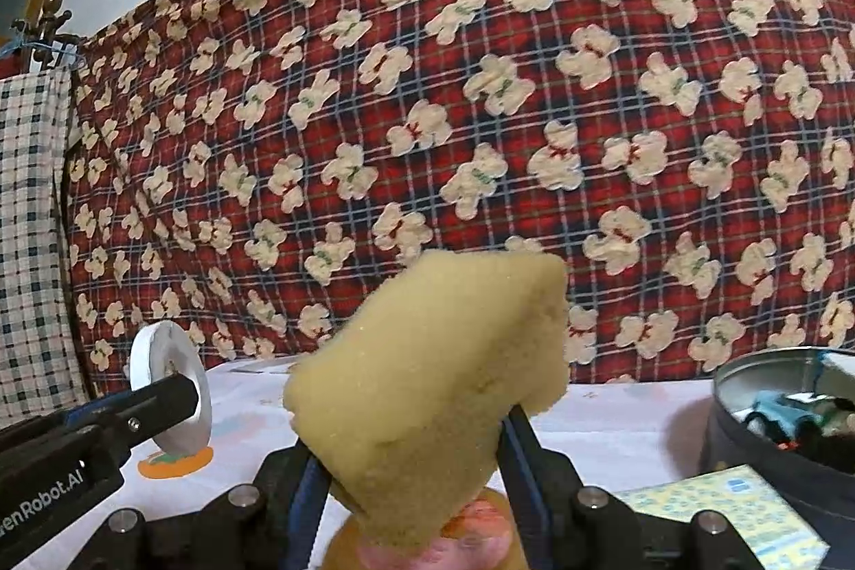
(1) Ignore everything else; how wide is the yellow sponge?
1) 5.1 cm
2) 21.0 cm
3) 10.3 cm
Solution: 1) 5.1 cm
